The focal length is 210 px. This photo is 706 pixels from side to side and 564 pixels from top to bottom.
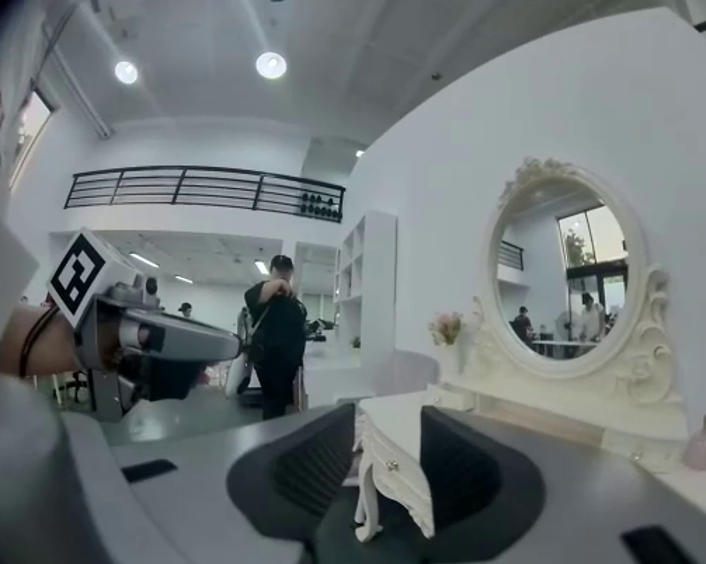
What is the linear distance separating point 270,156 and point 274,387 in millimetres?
4592

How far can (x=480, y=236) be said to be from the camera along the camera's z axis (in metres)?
0.819

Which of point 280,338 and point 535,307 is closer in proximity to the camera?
point 535,307

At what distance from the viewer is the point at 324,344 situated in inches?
98.26

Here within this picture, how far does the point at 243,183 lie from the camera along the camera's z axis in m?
3.812

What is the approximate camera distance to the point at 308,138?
4421mm

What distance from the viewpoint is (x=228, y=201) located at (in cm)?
372.8

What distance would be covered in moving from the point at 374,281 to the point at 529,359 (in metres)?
1.129

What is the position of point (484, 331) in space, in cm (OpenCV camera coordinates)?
(48.9, 18.2, 67.5)

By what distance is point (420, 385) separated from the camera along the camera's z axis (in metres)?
0.946

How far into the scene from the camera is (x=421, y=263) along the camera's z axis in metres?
1.236

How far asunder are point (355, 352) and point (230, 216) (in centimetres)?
349.3

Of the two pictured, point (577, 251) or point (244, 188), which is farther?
point (244, 188)

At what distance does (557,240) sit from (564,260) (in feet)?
0.247

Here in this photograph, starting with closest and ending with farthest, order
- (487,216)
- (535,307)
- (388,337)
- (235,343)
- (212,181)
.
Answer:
(235,343)
(535,307)
(487,216)
(388,337)
(212,181)

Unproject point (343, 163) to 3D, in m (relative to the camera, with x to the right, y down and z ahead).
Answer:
(-0.283, -2.799, 4.722)

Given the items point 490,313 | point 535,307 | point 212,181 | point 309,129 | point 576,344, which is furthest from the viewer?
point 309,129

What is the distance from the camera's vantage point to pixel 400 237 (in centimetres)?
153.4

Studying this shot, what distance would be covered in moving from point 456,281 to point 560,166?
2.080 feet

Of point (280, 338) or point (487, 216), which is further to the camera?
point (280, 338)

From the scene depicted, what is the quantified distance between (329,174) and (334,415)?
209.39 inches

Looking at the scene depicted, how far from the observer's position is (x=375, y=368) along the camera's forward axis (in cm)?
132.7

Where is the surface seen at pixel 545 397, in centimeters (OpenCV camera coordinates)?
(54.5, 32.9, 40.1)
